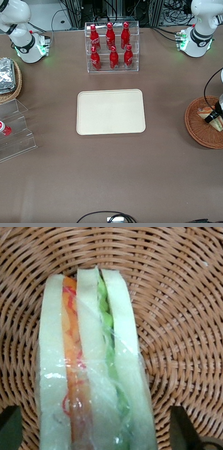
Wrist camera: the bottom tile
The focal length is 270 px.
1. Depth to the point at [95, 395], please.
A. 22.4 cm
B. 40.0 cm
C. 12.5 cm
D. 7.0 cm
C. 12.5 cm
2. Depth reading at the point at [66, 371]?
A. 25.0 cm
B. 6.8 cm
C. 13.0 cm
C. 13.0 cm
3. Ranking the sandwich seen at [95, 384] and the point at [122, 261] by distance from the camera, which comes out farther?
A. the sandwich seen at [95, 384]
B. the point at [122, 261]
B. the point at [122, 261]
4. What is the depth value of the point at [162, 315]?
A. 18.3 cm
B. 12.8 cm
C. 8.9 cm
A. 18.3 cm
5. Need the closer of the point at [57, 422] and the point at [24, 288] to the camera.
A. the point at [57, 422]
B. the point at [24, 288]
A. the point at [57, 422]
